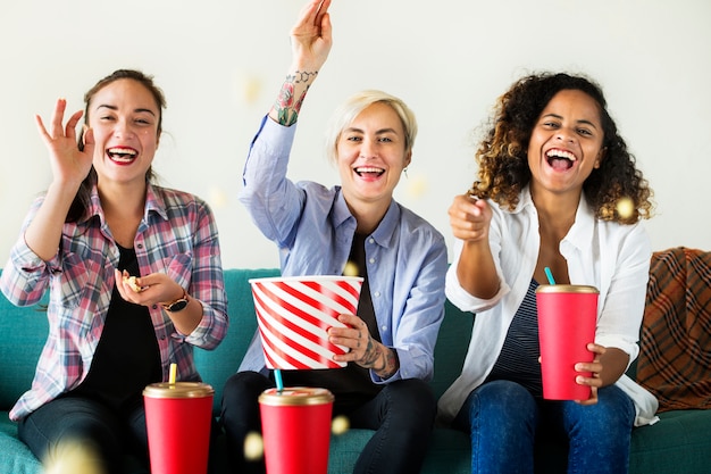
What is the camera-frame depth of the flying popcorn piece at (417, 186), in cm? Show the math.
Opposite edges: (417, 174), (417, 198)
Real size across the line of sight ≈ 7.4 cm
Apparent size = 198 − 174 = 24 px
Focal length ≈ 880 px
Distance = focal length × real size / apparent size = 880 × 7.4 / 24 = 271.3 cm
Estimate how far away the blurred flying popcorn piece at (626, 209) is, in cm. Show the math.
Opposite edges: (625, 197), (625, 219)
Real size across the line of sight ≈ 5.2 cm
Apparent size = 219 − 197 = 22 px
Distance = focal length × real size / apparent size = 880 × 5.2 / 22 = 208.0 cm
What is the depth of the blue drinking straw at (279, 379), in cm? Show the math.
Opposite edges: (276, 368), (280, 392)
Real size across the line of sight ≈ 3.8 cm
Apparent size = √((280 − 276)² + (392 − 368)²) = 24 px
Distance = focal length × real size / apparent size = 880 × 3.8 / 24 = 139.3 cm
